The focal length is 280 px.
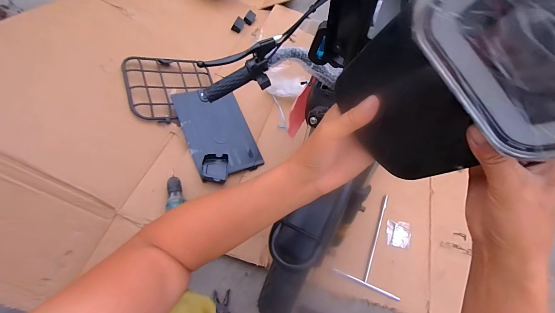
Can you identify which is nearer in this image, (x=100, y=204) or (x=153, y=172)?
(x=100, y=204)

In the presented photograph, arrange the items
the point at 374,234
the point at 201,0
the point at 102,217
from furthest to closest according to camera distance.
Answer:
the point at 201,0, the point at 374,234, the point at 102,217

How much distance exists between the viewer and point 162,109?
931 millimetres

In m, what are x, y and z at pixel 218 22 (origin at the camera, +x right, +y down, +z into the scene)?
(-0.289, -0.653, 1.360)

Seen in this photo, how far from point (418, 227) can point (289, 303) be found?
52.3 centimetres

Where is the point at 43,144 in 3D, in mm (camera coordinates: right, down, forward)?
(-628, -33, 749)

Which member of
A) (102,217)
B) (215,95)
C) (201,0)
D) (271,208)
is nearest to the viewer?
(271,208)

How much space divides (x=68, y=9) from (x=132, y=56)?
23.2cm

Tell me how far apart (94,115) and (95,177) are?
196 mm

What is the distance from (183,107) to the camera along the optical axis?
3.159 feet

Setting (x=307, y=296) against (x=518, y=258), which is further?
(x=307, y=296)

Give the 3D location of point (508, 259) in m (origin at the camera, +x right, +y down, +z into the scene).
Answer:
(0.189, 0.084, 0.231)

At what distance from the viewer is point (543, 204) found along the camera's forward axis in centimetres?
21.6

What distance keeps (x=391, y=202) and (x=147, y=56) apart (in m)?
0.979

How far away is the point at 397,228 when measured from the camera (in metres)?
0.853

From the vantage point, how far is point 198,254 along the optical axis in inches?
13.42

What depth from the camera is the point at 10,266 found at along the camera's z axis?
2.168ft

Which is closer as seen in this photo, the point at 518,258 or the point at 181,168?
the point at 518,258

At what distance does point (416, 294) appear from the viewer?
75.3 cm

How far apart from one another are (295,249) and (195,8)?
133.8 cm

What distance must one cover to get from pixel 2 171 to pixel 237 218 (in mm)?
700

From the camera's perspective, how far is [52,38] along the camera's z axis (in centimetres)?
82.0

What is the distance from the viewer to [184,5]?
4.502 ft
